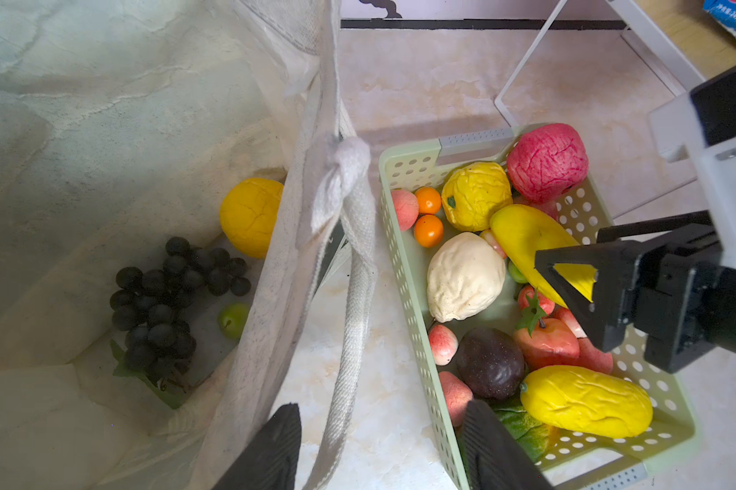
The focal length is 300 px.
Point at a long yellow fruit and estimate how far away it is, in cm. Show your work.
Position in the image: (576, 399)
Endpoints: (521, 386), (652, 416)
Size in pixels = sqrt((652 - 521)^2 + (416 - 386)^2) = 134 px
Actual size: about 10.9 cm
Depth = focal length * actual size / size in pixels = 300 * 10.9 / 134 = 24.4 cm
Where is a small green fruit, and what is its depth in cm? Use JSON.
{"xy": [234, 314], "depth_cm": 27.3}
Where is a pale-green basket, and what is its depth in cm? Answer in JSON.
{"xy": [414, 164], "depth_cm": 29.2}
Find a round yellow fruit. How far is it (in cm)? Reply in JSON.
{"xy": [252, 201], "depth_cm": 25.6}
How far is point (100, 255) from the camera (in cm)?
23.5
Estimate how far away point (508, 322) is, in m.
0.323
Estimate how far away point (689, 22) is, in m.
0.249
